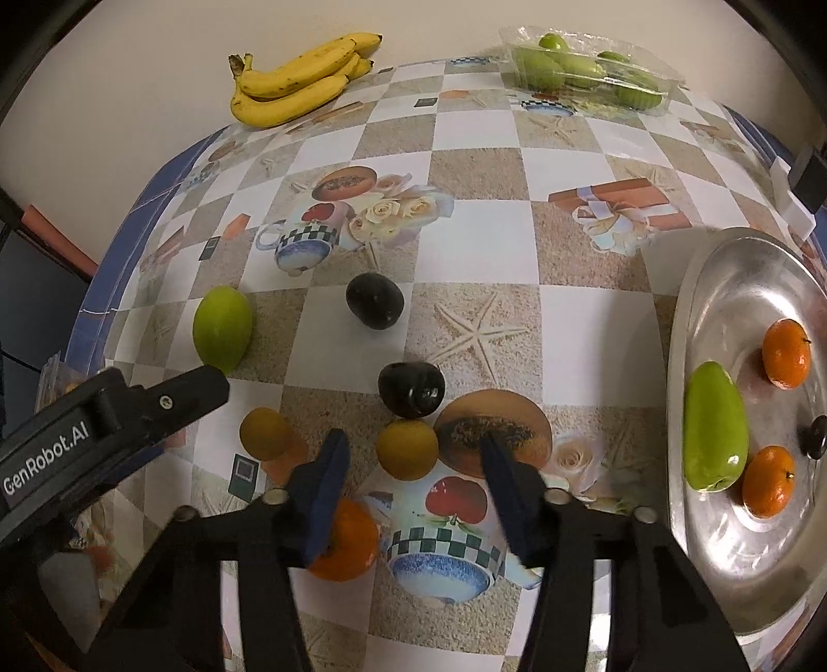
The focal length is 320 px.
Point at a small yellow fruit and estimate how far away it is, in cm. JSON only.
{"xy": [406, 444], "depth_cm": 12.1}
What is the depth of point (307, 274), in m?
0.190
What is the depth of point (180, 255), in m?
0.248
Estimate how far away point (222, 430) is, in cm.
16.6
